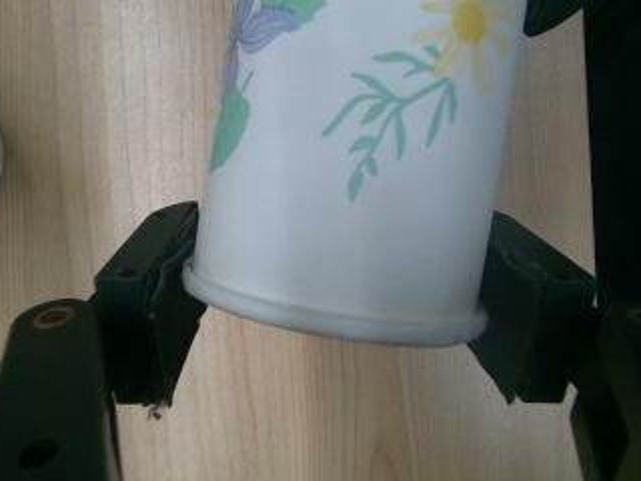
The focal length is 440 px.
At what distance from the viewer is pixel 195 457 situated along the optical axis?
0.19 m

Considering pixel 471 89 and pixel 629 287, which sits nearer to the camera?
pixel 471 89

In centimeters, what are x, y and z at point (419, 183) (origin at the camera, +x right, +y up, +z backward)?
(1.4, 0.8, -6.2)

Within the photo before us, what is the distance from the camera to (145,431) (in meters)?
0.19

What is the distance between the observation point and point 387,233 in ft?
0.20

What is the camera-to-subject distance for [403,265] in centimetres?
6.2

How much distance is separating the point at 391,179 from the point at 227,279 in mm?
28

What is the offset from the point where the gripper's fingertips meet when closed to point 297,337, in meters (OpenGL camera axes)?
(-0.014, -0.040, -0.078)

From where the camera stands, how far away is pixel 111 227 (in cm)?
18.4

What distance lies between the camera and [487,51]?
64 mm

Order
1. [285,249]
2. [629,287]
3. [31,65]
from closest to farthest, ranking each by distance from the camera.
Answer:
[285,249], [31,65], [629,287]

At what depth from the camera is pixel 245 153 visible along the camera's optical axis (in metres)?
0.06

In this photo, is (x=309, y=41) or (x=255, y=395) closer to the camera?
(x=309, y=41)

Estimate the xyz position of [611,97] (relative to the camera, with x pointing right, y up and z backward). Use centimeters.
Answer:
(15.4, 7.6, -23.6)

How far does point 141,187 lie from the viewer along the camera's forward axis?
18.5 centimetres

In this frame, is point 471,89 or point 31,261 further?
point 31,261

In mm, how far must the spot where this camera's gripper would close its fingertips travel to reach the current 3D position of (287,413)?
109

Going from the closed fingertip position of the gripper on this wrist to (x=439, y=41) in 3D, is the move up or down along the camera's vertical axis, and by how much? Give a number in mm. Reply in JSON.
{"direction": "up", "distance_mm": 30}

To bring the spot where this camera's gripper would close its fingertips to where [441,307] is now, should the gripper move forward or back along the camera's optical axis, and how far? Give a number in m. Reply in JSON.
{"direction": "back", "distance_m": 0.045}

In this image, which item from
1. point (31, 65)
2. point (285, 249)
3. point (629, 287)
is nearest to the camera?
point (285, 249)

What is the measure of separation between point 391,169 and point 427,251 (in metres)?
0.01

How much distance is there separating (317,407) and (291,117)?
157 millimetres

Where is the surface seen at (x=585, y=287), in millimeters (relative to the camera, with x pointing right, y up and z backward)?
(42, -7, -70)

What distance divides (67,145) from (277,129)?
16.2 cm

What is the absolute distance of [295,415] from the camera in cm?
19.0

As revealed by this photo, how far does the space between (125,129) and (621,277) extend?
0.874ft
